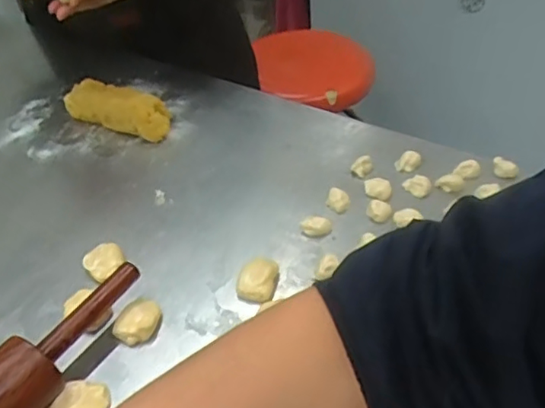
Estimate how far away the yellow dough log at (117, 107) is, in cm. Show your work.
Edge pixels: (65, 94), (170, 128)
Actual span: about 15.0 cm
Apparent span = sqrt((170 - 65)^2 + (128 - 94)^2) = 110 px
Focal length: about 580 px
Distance = focal length * actual span / apparent span = 580 * 15.0 / 110 = 79.1 cm
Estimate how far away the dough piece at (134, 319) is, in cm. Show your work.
Edge pixels: (156, 301), (121, 342)
Actual span: about 5.0 cm
Apparent span = sqrt((156 - 121)^2 + (342 - 301)^2) = 54 px
Distance = focal length * actual span / apparent span = 580 * 5.0 / 54 = 53.7 cm
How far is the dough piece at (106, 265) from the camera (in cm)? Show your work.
Edge pixels: (88, 273), (119, 246)
Actual span: about 4.2 cm
Apparent span = sqrt((119 - 88)^2 + (273 - 246)^2) = 41 px
Distance = focal length * actual span / apparent span = 580 * 4.2 / 41 = 59.4 cm
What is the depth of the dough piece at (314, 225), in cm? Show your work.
Edge pixels: (300, 226), (332, 226)
Actual span: about 3.4 cm
Apparent span = 332 - 300 = 32 px
Distance = focal length * actual span / apparent span = 580 * 3.4 / 32 = 61.6 cm
